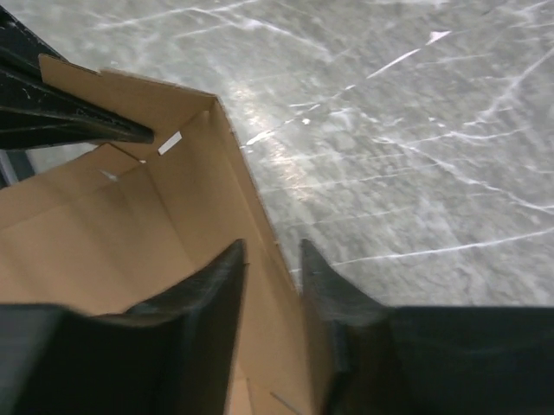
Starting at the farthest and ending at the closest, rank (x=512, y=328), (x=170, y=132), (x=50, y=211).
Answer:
(x=50, y=211) > (x=170, y=132) > (x=512, y=328)

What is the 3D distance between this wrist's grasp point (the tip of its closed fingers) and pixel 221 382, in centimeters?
6.6

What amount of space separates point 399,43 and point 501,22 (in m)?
0.107

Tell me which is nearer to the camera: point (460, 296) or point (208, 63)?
point (460, 296)

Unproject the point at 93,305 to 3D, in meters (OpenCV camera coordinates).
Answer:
(-0.155, 0.082, 0.275)

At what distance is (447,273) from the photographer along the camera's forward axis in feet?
0.996

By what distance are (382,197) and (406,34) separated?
0.173 metres

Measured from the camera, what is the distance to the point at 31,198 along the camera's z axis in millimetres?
259

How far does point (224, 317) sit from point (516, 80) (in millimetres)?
374

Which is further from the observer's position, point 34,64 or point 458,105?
point 458,105

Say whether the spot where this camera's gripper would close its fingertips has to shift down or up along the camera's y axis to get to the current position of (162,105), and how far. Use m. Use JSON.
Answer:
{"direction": "up", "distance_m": 0.066}

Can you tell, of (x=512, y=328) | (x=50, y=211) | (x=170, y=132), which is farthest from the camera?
(x=50, y=211)

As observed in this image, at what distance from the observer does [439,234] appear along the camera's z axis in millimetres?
310

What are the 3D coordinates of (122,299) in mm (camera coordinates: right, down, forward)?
(-132, 77, 278)

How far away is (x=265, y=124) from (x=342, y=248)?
140 millimetres

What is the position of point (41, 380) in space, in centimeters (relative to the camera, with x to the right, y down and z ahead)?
(-2.2, 1.6, 3.1)

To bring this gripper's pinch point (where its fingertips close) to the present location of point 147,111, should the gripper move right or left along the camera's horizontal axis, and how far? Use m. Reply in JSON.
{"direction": "left", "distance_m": 0.062}

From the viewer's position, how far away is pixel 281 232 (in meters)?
0.315

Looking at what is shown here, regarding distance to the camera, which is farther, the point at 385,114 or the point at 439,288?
the point at 385,114

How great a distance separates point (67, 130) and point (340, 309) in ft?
0.576

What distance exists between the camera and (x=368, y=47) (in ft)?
1.124

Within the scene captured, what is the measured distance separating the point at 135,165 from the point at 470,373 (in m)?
0.270

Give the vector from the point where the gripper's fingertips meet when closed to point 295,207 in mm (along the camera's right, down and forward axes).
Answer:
(17, -17, 169)

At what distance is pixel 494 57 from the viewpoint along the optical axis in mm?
337

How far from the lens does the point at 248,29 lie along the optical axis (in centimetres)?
35.1

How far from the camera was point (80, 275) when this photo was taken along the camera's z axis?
10.76 inches

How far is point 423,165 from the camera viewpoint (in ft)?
1.052
